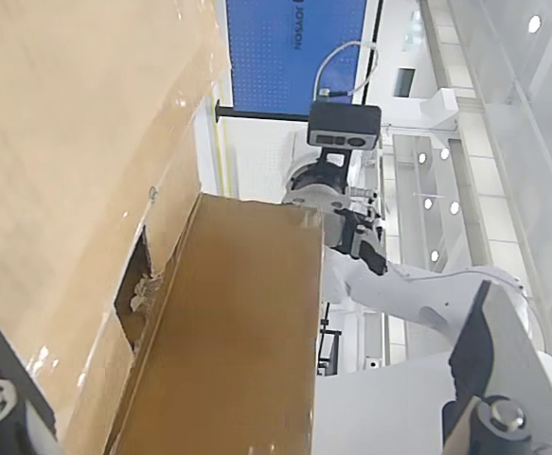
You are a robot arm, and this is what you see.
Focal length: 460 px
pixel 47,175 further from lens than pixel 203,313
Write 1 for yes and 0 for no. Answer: 0
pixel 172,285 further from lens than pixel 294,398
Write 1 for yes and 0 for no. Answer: 1
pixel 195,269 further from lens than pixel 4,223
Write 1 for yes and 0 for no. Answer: 1
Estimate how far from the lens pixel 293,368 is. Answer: 29.4 cm
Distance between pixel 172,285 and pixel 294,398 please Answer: 12.6 cm
